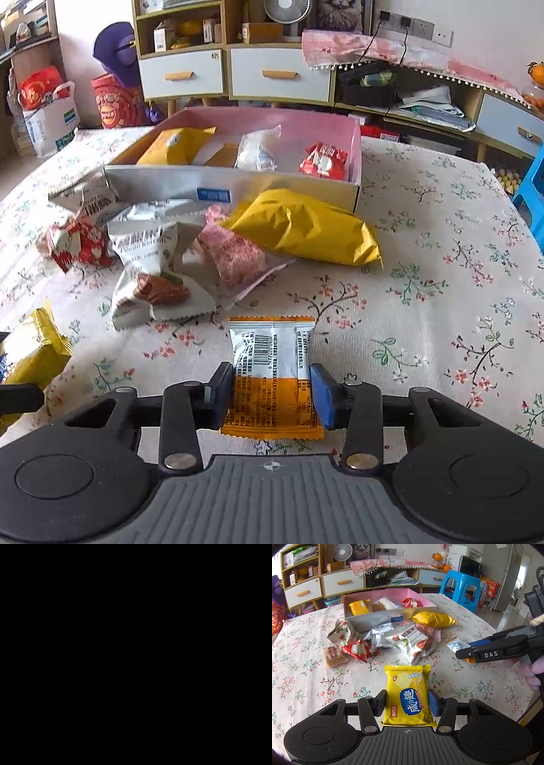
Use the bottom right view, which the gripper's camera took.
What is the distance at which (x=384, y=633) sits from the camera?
0.227 meters

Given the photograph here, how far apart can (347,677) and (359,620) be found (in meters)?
0.136

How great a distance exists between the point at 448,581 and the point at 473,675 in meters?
1.446

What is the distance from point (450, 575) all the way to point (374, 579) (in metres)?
0.743

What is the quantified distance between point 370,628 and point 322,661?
0.450 ft

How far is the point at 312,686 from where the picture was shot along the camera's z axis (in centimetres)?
17.9

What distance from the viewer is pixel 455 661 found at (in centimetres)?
25.0

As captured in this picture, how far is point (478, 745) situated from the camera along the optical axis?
0.139ft

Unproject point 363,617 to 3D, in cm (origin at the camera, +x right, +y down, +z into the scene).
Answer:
(-10.1, -9.9, 26.3)

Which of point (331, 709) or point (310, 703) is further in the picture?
point (310, 703)

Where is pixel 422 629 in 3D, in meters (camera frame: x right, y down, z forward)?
(0.031, -0.069, 0.272)

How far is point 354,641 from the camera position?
0.239 meters

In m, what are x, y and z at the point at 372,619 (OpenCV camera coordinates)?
(-0.084, -0.098, 0.278)

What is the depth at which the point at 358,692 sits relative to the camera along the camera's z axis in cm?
18.7

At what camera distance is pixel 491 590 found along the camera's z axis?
52.85 inches

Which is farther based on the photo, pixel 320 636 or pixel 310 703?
pixel 320 636

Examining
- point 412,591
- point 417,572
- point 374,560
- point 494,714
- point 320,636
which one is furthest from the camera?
point 417,572

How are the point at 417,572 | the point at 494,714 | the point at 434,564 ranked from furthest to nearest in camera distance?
1. the point at 434,564
2. the point at 417,572
3. the point at 494,714

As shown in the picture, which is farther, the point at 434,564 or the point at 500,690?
the point at 434,564

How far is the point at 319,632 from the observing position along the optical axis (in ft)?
0.931

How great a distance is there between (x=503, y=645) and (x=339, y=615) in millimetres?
432

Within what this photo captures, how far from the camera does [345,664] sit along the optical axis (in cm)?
22.3

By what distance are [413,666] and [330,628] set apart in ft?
0.932
